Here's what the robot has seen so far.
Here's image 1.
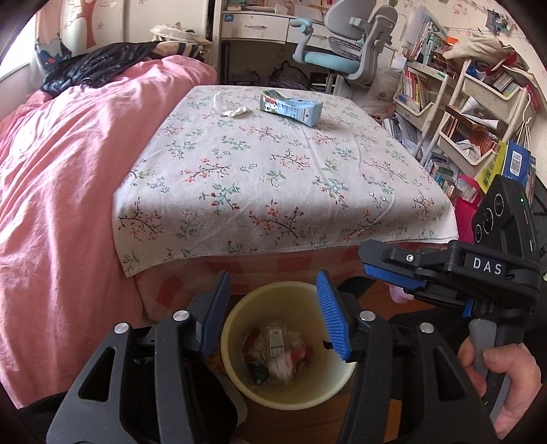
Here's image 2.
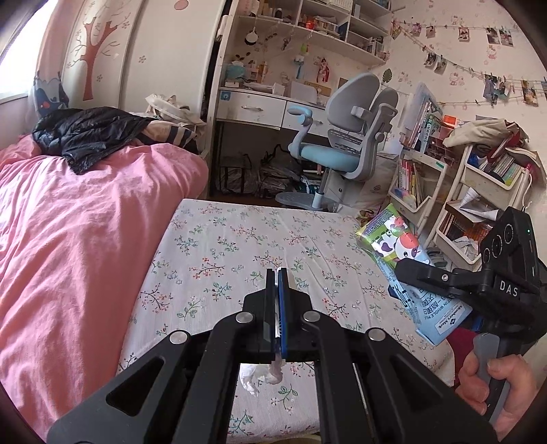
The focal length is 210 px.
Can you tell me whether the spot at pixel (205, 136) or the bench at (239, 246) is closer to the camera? The bench at (239, 246).
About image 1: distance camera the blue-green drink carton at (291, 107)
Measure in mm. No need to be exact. 349 mm.
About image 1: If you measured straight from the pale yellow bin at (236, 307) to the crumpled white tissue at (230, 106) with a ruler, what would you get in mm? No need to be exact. 372 mm.
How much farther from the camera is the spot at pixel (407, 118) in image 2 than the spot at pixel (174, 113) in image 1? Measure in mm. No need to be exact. 481 mm.
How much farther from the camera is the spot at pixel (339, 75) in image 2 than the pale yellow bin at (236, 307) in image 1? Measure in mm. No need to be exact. 1203 mm.
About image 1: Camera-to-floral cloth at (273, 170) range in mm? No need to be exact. 255 mm.
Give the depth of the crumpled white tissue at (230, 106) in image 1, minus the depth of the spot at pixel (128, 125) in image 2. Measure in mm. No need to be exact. -234 mm.
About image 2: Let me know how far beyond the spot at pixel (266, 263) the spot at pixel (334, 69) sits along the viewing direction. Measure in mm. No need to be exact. 1094 mm.
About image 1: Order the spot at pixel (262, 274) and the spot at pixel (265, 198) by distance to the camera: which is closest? The spot at pixel (265, 198).
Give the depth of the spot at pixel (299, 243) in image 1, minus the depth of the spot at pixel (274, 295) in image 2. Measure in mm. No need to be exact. 162 mm.
